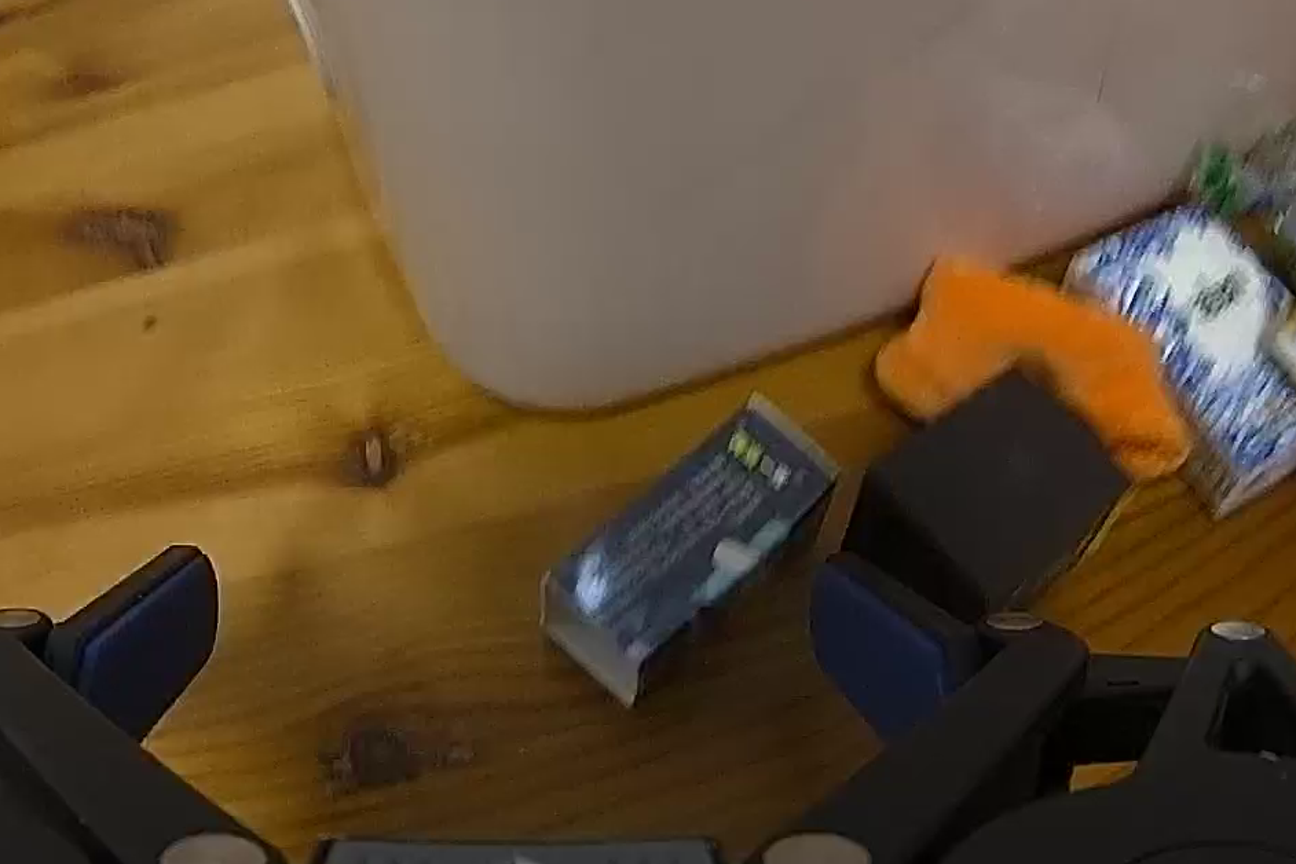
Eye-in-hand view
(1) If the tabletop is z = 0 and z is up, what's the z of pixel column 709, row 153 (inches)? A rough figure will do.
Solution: 3 inches.
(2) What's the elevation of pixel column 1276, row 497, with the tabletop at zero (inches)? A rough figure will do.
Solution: 0 inches.
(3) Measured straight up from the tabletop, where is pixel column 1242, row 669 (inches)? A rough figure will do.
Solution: 3 inches.
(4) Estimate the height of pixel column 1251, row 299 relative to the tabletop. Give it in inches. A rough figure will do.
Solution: 1 inch.
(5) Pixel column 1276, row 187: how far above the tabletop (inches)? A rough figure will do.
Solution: 1 inch.
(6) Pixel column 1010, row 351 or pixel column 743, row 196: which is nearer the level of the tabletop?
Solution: Pixel column 1010, row 351.
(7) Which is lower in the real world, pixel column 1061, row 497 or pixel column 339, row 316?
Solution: Pixel column 339, row 316.
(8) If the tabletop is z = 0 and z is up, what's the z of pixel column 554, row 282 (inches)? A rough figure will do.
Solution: 2 inches.
